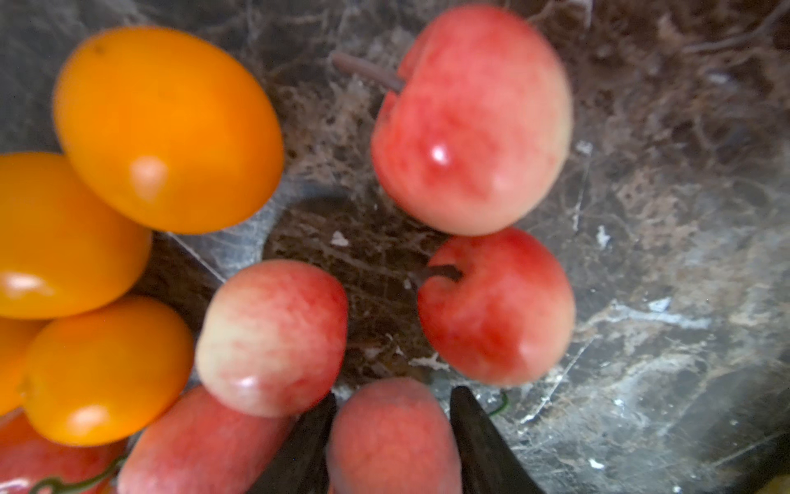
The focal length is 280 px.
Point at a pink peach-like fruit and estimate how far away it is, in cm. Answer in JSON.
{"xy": [389, 441], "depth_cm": 6.7}
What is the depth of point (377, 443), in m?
0.07
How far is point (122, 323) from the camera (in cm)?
6.5
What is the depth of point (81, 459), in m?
0.08
